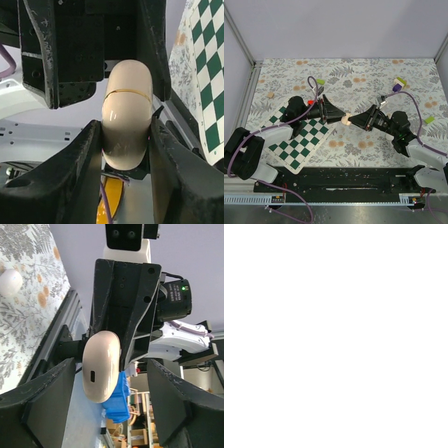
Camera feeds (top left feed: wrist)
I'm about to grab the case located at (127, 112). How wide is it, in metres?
I'd put it at 0.022 m.
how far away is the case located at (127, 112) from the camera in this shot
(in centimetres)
Around 12.6 cm.
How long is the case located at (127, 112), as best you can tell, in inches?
Best guess, 2.0 in.
